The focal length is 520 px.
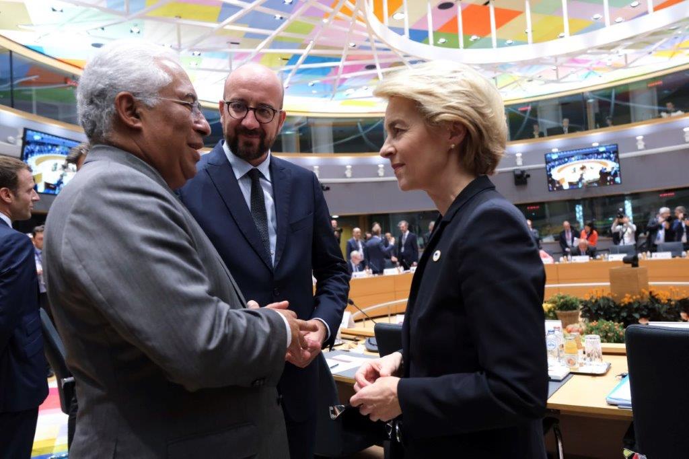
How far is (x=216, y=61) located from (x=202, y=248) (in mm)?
16748

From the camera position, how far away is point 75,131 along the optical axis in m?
12.2

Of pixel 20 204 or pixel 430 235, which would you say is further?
pixel 20 204

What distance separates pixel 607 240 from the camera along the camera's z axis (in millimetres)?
17000

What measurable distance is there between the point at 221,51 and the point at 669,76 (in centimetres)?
1455

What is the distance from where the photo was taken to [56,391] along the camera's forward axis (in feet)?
21.2

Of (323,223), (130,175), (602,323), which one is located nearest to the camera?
(130,175)

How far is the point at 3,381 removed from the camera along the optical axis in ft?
8.50

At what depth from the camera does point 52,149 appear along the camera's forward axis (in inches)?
431

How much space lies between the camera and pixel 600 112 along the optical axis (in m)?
18.5

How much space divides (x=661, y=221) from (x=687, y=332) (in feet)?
41.8

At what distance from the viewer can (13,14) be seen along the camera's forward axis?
1173cm

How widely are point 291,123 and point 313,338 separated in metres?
18.1

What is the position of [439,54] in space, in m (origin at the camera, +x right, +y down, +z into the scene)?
(2.46, -4.55, 13.52)

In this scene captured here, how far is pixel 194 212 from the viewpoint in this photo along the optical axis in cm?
184

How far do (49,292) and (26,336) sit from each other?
1908 mm

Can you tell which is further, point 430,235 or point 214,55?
point 214,55

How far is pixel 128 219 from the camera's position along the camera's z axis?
41.5 inches

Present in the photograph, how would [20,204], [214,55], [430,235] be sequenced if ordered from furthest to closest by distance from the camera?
[214,55] > [20,204] > [430,235]

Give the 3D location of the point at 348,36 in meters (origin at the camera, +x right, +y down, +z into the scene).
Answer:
(0.09, -4.81, 12.95)

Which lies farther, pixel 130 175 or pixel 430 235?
pixel 430 235

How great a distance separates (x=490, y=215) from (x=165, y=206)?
707 millimetres

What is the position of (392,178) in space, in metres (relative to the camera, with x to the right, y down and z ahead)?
(1.79, -1.89, 19.34)
